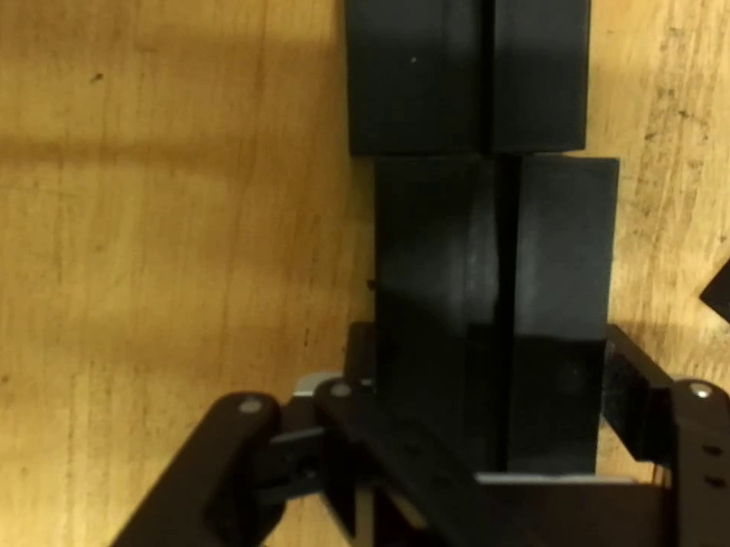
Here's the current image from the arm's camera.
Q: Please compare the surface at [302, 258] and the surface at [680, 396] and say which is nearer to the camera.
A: the surface at [680, 396]
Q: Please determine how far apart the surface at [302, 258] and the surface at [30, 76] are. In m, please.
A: 0.088 meters
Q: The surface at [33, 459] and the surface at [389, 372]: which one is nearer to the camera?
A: the surface at [389, 372]
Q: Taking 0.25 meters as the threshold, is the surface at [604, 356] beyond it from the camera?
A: no
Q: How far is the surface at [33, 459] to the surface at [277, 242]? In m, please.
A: 0.099 meters
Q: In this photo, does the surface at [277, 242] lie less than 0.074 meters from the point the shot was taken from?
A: no
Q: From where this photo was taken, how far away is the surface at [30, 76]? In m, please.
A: 0.155 meters
